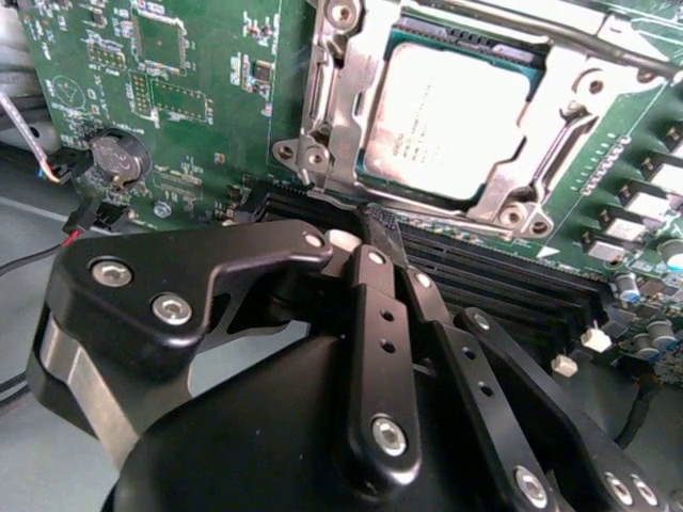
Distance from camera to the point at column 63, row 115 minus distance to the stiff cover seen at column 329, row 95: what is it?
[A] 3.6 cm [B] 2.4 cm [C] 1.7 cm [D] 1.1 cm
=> A
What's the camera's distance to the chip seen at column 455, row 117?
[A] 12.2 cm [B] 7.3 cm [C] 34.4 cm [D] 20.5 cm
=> A
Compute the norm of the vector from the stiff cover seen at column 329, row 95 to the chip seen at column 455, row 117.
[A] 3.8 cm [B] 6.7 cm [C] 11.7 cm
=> A
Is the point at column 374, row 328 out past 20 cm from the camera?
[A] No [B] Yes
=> A
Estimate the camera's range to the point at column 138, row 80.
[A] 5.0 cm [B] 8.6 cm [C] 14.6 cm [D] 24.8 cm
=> C
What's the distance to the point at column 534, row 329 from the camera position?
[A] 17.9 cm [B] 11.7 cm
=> A
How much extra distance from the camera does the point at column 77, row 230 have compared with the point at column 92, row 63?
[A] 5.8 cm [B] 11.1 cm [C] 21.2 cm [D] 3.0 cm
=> D
